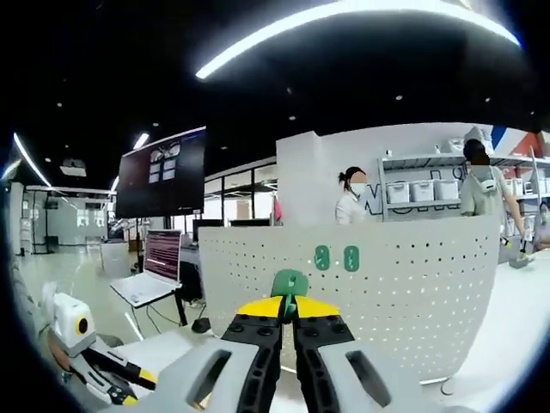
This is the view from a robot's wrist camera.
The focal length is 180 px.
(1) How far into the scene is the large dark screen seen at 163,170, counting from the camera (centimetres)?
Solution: ~62.0 centimeters
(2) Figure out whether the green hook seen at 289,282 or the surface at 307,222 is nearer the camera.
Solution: the green hook seen at 289,282
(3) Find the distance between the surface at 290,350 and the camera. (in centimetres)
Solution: ~32.8 centimeters
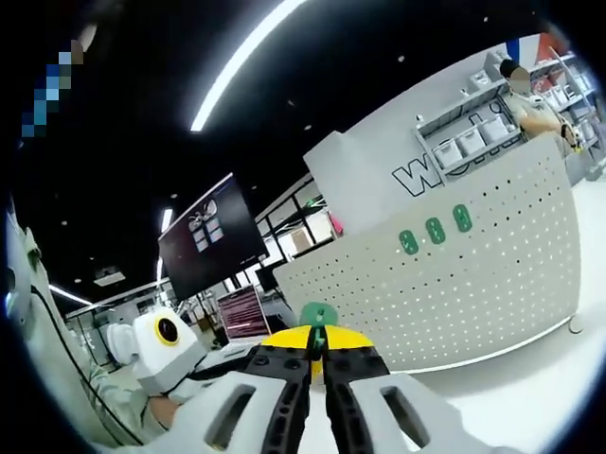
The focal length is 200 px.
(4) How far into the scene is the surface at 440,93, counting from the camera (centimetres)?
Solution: ~182.7 centimeters
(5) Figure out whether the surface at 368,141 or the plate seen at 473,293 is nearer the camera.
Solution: the plate seen at 473,293
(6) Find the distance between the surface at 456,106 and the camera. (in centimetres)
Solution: ~142.0 centimeters
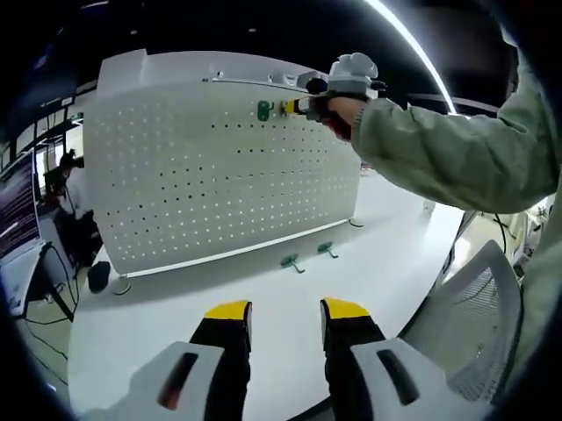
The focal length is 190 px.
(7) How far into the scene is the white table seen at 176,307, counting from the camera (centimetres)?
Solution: ~25.3 centimeters
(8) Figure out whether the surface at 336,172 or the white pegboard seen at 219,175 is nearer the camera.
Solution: the white pegboard seen at 219,175
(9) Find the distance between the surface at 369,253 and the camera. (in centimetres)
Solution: ~42.8 centimeters
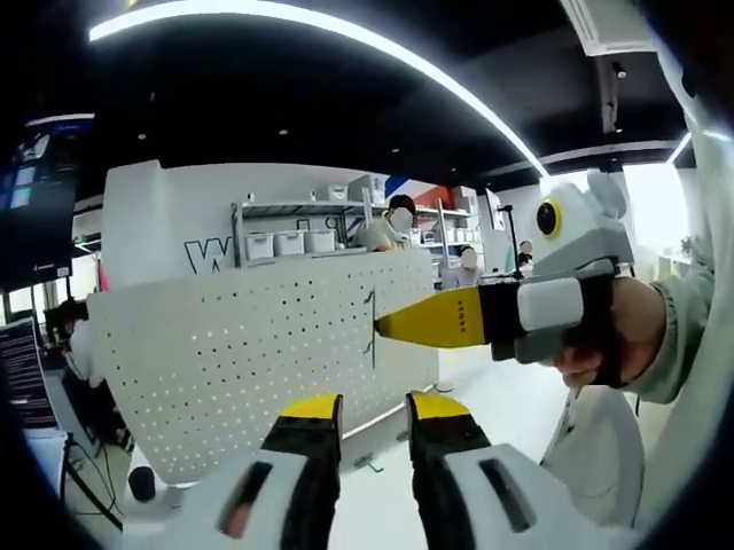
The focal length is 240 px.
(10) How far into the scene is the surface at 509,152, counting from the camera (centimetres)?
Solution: ~350.8 centimeters
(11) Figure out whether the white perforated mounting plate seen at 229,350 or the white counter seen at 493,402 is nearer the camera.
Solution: the white perforated mounting plate
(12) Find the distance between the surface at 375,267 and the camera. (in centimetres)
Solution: ~48.1 centimeters
